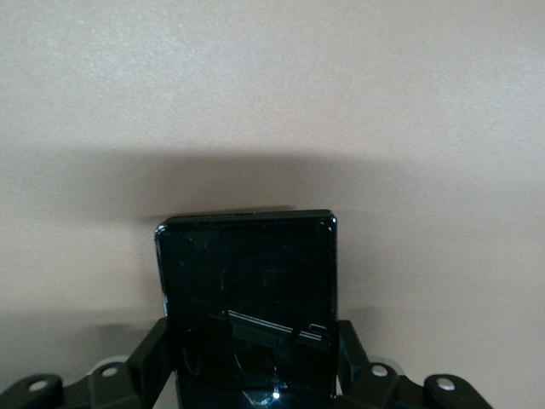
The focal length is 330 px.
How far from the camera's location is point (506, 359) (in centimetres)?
19.1

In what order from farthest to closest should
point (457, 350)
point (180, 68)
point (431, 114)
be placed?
point (457, 350), point (431, 114), point (180, 68)

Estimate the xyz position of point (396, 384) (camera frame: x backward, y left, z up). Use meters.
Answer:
(-0.103, -0.038, -0.056)

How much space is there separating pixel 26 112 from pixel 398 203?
0.154 metres

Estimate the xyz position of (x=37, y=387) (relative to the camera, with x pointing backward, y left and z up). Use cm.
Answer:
(-9.9, 7.2, -5.4)

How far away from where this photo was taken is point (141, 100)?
123 mm

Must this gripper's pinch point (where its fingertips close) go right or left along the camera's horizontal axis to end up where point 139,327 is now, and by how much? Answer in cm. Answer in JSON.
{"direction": "left", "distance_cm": 5.0}

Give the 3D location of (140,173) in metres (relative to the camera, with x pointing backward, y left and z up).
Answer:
(-0.129, 0.053, 0.014)

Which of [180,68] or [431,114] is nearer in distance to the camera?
[180,68]

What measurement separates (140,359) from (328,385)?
0.249 feet

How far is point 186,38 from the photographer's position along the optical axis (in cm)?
12.0

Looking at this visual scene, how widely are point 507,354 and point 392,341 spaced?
0.078m

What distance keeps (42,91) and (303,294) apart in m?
0.121

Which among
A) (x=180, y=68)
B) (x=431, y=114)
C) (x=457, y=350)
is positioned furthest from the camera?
(x=457, y=350)

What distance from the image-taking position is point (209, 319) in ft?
0.437

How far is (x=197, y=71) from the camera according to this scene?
12.4cm

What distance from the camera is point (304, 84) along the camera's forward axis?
0.435 ft

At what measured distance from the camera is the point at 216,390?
13.9cm

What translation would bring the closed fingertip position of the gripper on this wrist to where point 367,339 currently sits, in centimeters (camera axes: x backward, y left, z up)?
(-0.5, -5.8, -0.6)

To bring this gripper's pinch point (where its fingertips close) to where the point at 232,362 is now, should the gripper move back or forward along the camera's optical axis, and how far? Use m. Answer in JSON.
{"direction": "back", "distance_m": 0.028}

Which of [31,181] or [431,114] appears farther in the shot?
[431,114]

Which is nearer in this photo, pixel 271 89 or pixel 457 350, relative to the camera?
pixel 271 89

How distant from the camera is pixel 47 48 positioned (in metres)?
0.113

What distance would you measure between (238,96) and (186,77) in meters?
0.021

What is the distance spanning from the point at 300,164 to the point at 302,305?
0.191ft

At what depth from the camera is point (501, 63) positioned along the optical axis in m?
0.145

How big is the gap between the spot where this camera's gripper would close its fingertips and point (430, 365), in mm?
101
